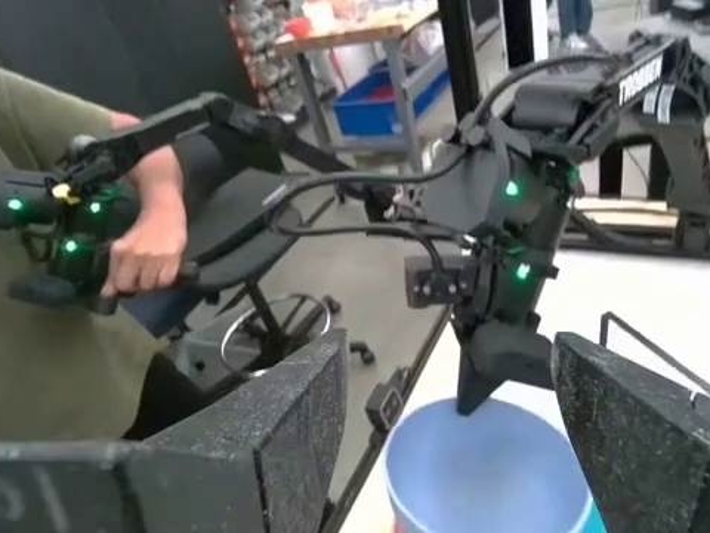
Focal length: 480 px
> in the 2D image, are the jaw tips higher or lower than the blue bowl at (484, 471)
Higher
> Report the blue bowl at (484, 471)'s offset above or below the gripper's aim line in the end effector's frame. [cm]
25.1 cm down
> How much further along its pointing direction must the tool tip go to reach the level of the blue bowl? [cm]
About 22.9 cm
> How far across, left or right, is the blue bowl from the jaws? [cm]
5.2 cm to the right
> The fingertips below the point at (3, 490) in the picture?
No
